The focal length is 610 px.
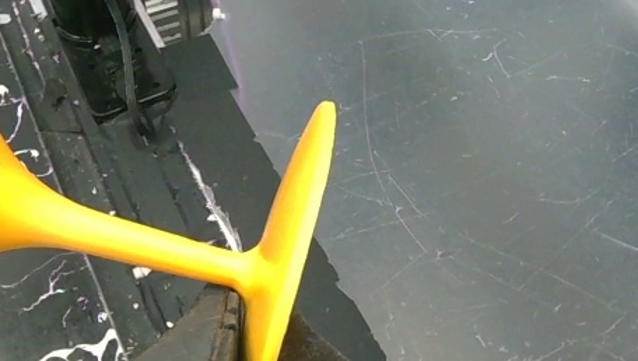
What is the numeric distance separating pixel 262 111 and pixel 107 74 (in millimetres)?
128

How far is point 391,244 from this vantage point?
42.8cm

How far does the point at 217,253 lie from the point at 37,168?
363 millimetres

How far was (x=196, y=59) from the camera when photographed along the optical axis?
498 millimetres

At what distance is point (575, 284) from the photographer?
0.428m

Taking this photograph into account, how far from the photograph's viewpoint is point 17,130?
1.465 ft

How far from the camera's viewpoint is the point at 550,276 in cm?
42.9

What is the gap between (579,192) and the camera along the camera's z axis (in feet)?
1.539

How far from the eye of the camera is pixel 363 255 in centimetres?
42.1

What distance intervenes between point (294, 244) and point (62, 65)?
448mm

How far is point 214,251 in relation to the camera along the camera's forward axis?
123mm

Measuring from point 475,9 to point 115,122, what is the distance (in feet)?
1.079

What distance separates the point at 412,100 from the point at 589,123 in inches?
5.58

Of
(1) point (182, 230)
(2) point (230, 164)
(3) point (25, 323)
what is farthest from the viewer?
(2) point (230, 164)

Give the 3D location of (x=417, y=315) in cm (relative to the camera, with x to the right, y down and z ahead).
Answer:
(6.4, 8.9, 40.3)

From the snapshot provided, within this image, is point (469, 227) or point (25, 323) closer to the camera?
point (25, 323)

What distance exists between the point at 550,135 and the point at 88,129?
360 mm

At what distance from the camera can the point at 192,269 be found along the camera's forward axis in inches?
4.71

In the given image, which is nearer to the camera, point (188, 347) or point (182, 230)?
point (188, 347)

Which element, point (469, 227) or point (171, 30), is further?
point (171, 30)

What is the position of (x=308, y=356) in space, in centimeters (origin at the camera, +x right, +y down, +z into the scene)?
(-0.2, 2.7, 9.1)

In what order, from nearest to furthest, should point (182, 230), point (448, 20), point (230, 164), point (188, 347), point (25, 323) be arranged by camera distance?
1. point (188, 347)
2. point (25, 323)
3. point (182, 230)
4. point (230, 164)
5. point (448, 20)

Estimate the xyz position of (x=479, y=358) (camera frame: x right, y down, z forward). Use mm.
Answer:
(101, 114, 392)
